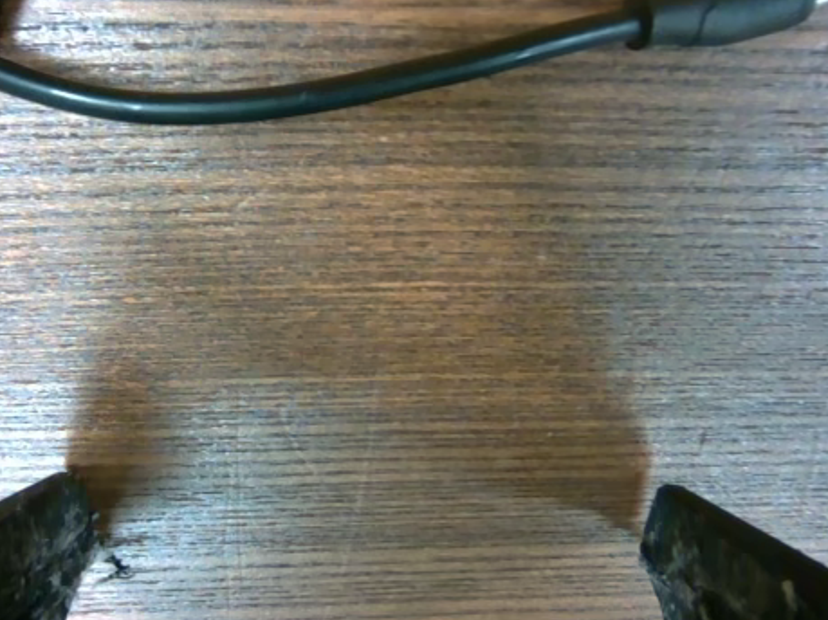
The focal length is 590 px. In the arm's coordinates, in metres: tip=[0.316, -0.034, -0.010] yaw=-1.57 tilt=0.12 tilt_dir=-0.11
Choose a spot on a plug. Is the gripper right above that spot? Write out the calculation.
Plug: at (706, 11)
Going straight down, the gripper lands at: (370, 495)
Error right in the picture ≈ 0.039 m
Error up in the picture ≈ 0.073 m
Picture right, in the arm's axes = (cos(yaw), sin(yaw)) = (cos(-1.57), sin(-1.57)) = (0.001, -1.000)
Picture up, in the arm's axes = (-sin(yaw), cos(yaw)) = (1.000, 0.001)
Move = error right × picture right + error up × picture up = 0.039 × (0.001, -1.000) + 0.073 × (1.000, 0.001) = (0.073, -0.039) m
New position = tip + move = (0.316, -0.034) + (0.073, -0.039) = (0.389, -0.073) m
Distance to move = √(0.073² + (-0.039)²) = 0.083 m
Lined up (within 0.02 m)? 0.083 ≥ 0.02, so no
